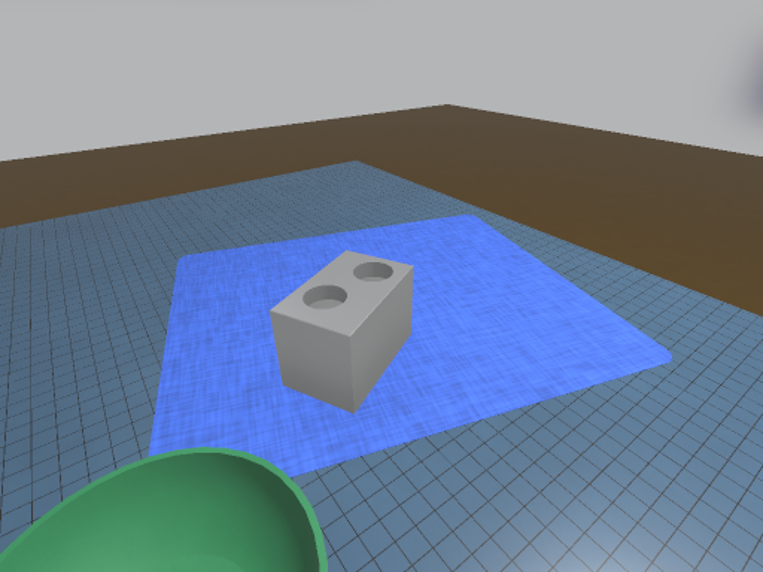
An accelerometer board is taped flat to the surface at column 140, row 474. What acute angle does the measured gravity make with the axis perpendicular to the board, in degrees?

~75 degrees.

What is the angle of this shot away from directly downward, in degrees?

~58 degrees.

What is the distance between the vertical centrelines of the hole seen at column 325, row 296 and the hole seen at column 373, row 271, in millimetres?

~44mm.

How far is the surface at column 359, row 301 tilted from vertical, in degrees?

~90 degrees.

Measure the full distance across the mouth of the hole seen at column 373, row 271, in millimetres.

~28mm.

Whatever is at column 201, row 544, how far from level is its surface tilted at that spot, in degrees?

~35 degrees.

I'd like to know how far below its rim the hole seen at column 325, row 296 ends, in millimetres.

~11mm.

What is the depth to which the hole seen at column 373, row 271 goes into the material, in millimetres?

~13mm.

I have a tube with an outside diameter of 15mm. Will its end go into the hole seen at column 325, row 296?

Yes.

